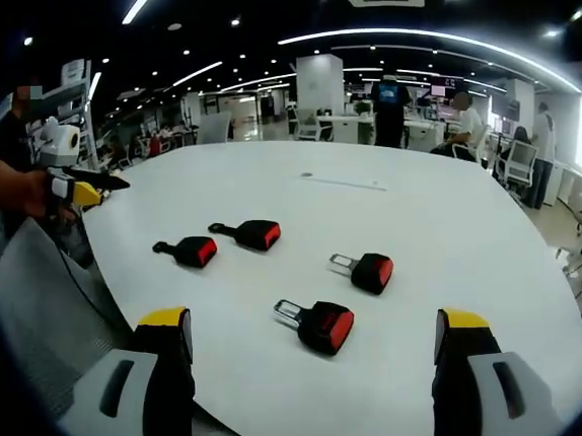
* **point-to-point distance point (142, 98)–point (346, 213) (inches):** 281.3
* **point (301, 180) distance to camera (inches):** 24.5
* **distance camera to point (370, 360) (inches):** 6.8
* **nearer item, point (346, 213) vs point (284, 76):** point (346, 213)
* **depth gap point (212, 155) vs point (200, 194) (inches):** 21.3
